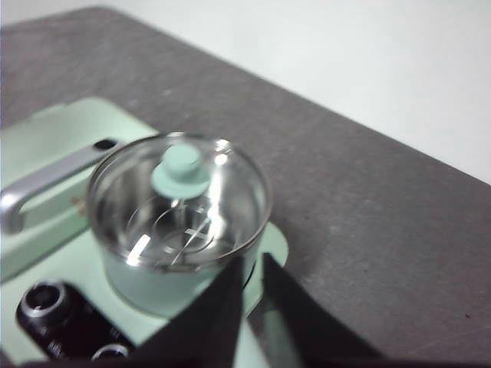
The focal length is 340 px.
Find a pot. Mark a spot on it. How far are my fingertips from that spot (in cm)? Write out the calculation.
Where the fingertips would meet: at (254, 265), depth ≈ 12.3 cm
Pot: at (186, 230), depth ≈ 35.4 cm
Forward = object depth − fingertip depth = 35.4 − 12.3 = 23.1 cm
Right of the fingertips ≈ -6.7 cm
Down from the fingertips ≈ 1.9 cm
Straight-line distance = √(forward² + right² + down²) = √(23.1² + (-6.7)² + 1.9²) = 24.1 cm
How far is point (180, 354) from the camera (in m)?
0.07
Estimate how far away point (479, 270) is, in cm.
46.8
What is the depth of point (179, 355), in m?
0.07
